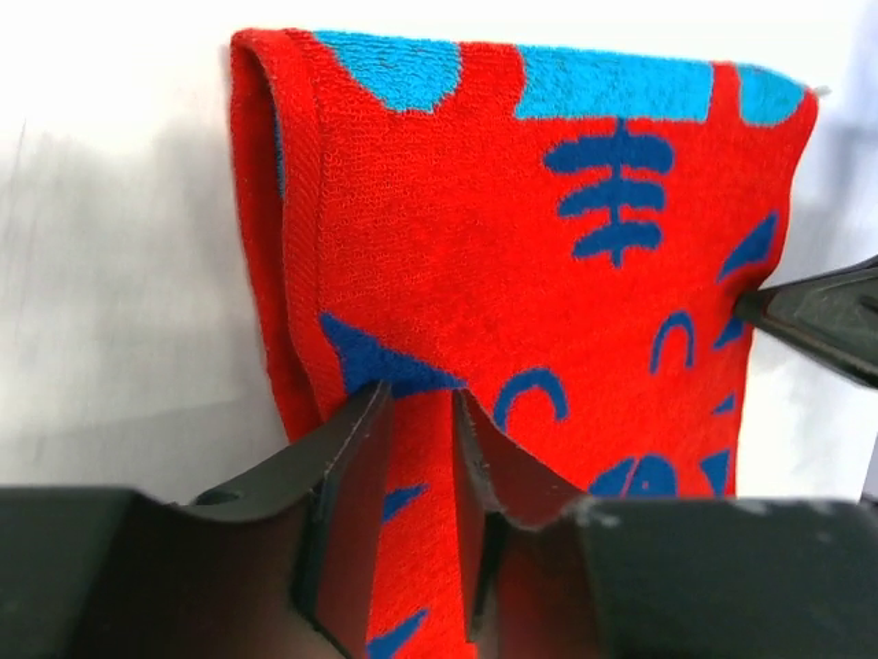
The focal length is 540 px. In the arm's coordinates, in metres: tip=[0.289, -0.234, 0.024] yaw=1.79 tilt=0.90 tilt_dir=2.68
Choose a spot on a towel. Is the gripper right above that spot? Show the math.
Towel: pixel (531, 227)
Where the gripper would land: (411, 394)
Error right in the image ~ 0.045 m
Error up in the image ~ 0.045 m
Image right, in the arm's axes = (cos(yaw), sin(yaw)) = (cos(1.79), sin(1.79)) = (-0.217, 0.976)
Image up, in the arm's axes = (-sin(yaw), cos(yaw)) = (-0.976, -0.217)
Move = error right * image right + error up * image up = 0.045 * (-0.217, 0.976) + 0.045 * (-0.976, -0.217) = (-0.054, 0.034) m
New position = tip + move = (0.289, -0.234) + (-0.054, 0.034) = (0.235, -0.200) m
Length of the move = sqrt((-0.054)**2 + 0.034**2) = 0.064 m
Lined up (within 0.02 m)? 0.064 >= 0.02, so no
